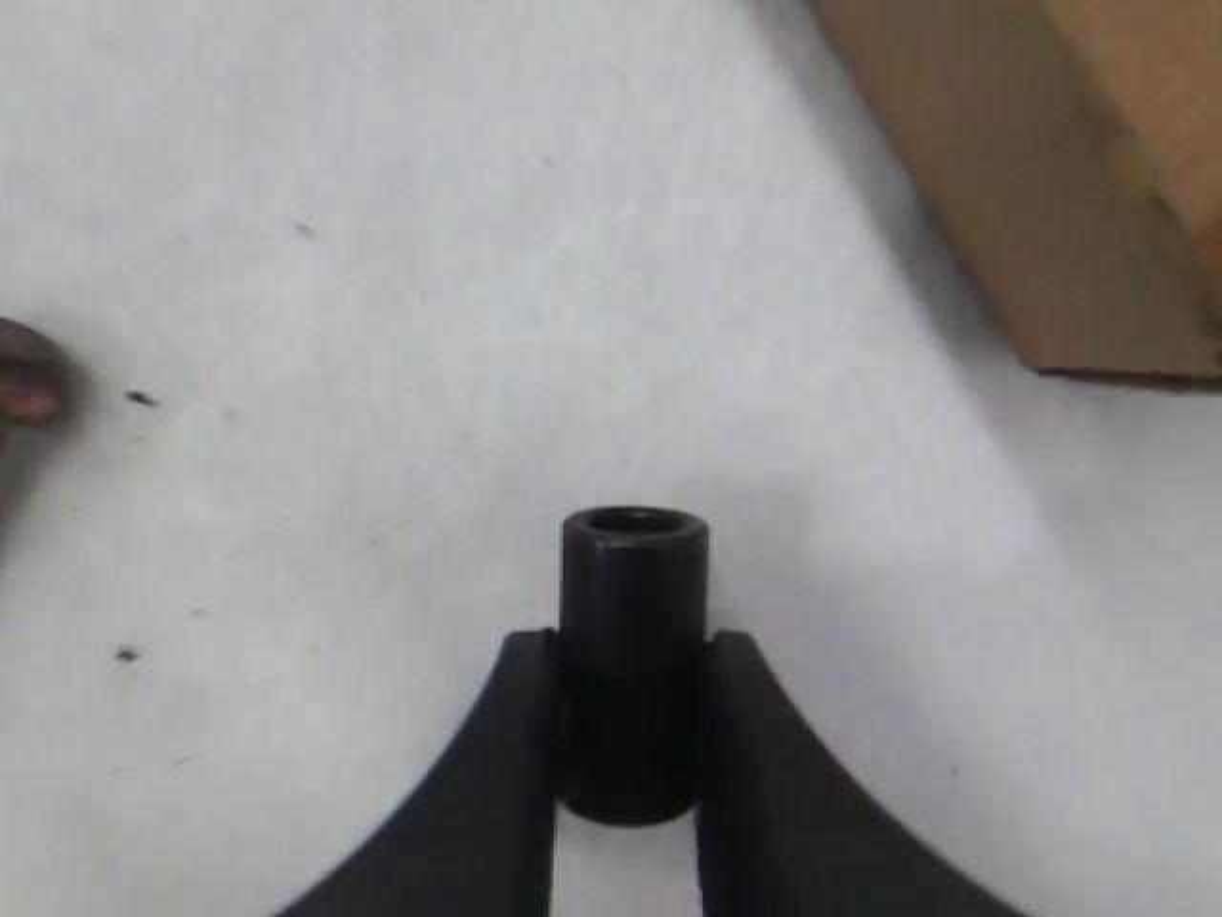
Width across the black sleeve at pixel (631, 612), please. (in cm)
1.6 centimeters.
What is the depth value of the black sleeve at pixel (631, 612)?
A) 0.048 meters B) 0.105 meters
B) 0.105 meters
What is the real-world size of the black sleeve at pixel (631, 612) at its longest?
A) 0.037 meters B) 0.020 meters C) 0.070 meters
A) 0.037 meters
